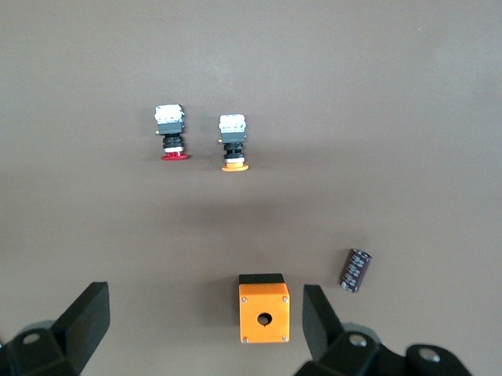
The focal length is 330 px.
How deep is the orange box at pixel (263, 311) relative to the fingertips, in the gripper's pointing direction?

About 29.5 centimeters

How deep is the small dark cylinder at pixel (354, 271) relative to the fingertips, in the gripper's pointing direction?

About 33.4 centimeters

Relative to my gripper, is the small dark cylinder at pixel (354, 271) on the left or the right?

Right

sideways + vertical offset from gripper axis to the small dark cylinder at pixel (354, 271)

Right 20.7 centimeters, down 13.5 centimeters

